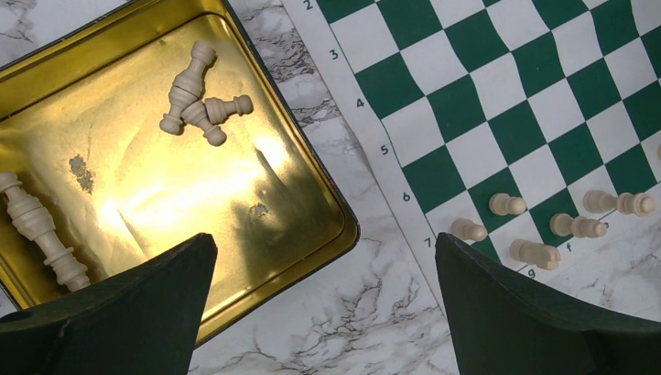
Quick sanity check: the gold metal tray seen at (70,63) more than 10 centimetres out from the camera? yes
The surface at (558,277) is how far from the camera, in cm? 29.7 centimetres
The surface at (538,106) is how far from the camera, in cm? 29.1 centimetres
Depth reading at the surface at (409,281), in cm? 28.1 centimetres
